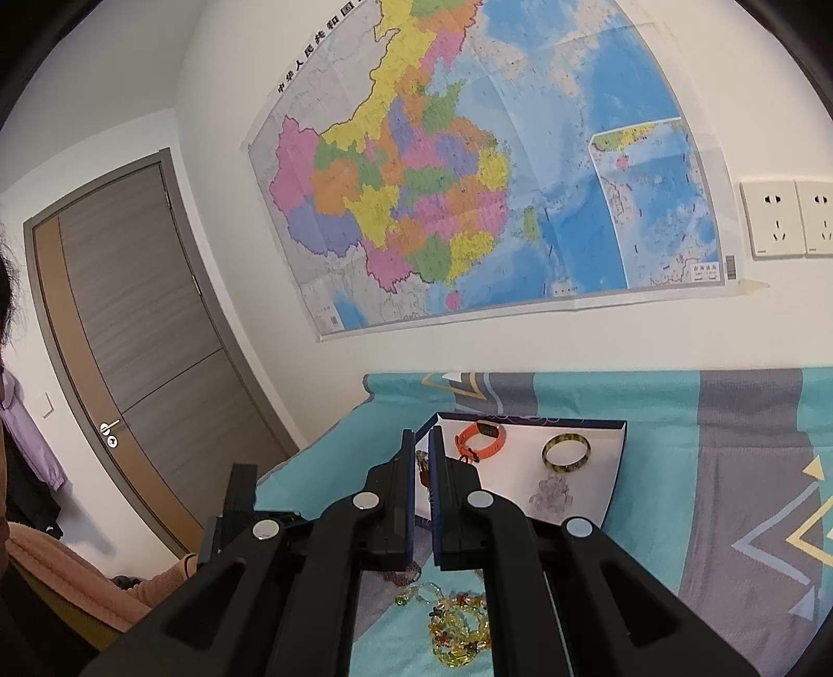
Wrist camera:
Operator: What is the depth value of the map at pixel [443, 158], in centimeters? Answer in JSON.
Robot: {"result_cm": 38.5}
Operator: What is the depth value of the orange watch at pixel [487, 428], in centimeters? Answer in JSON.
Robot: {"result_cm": 43.6}
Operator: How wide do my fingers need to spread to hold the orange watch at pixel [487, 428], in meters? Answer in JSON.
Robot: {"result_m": 0.069}
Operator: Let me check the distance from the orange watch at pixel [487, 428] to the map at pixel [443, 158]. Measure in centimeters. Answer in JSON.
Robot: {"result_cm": 38.8}
